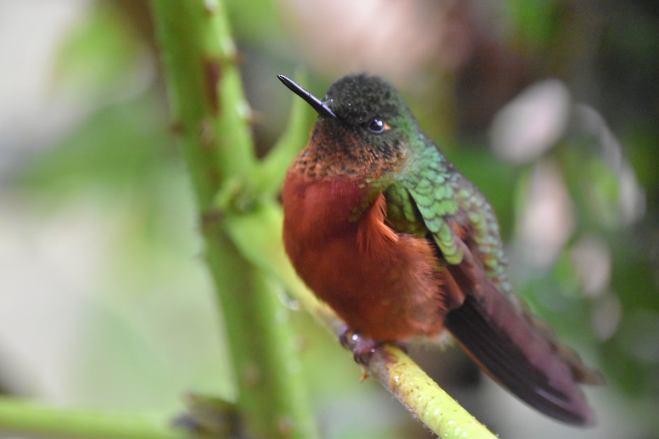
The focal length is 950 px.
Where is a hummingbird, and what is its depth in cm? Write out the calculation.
Pixel: (414, 247)
Opposite edges: (277, 76), (570, 423)
Size in the image = sqrt((570 - 277)**2 + (423 - 76)**2) = 454 px
Actual size ~ 10.0 cm
Distance = focal length * actual size / size in the image = 950 * 10.0 / 454 = 20.9 cm
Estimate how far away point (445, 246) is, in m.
0.206
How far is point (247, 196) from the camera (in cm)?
22.0
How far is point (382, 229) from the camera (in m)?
0.198
